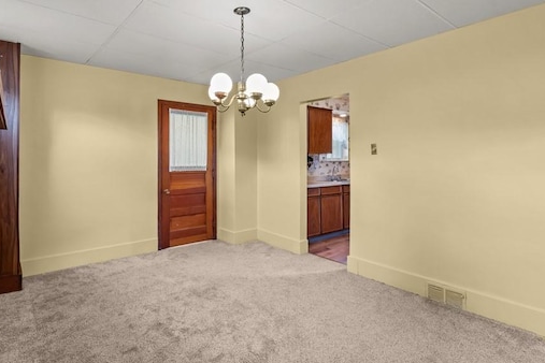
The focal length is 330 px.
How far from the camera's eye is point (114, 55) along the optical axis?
354cm

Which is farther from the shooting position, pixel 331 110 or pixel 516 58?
pixel 331 110

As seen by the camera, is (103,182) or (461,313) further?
(103,182)

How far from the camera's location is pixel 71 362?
214cm

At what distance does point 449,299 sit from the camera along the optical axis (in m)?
3.02

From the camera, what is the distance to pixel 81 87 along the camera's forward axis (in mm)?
3880

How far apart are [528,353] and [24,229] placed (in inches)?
187

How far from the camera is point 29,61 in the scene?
11.6ft

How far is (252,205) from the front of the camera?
517 cm

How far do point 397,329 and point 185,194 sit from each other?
11.1 feet

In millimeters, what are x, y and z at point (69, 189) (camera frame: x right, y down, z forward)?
(-2453, 93, 3870)

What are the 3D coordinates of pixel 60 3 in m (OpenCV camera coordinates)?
(-1.60, -1.34, 2.36)

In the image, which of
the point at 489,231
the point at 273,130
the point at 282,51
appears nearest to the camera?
the point at 489,231

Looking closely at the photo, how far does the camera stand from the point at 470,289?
2.92 metres

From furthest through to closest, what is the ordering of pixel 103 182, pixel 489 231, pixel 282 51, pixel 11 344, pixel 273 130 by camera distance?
pixel 273 130 > pixel 103 182 > pixel 282 51 > pixel 489 231 > pixel 11 344

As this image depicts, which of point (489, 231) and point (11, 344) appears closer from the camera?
point (11, 344)

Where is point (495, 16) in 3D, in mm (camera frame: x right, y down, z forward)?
(1793, -1336, 2626)

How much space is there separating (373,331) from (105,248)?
3352 millimetres

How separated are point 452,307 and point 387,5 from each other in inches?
102

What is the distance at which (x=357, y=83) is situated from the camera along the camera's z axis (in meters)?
3.71

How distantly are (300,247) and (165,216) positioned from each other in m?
1.98

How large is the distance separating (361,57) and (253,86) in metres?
1.69

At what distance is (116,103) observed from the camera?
416 cm
